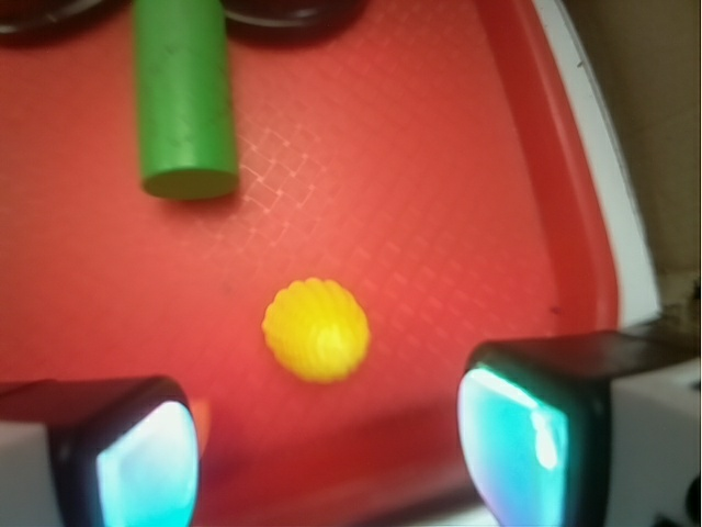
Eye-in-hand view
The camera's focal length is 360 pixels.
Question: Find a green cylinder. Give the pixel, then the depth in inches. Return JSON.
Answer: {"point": [183, 98], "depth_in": 3.9}

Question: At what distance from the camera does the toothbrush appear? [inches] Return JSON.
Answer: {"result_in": null}

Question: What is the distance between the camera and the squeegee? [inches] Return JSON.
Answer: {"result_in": null}

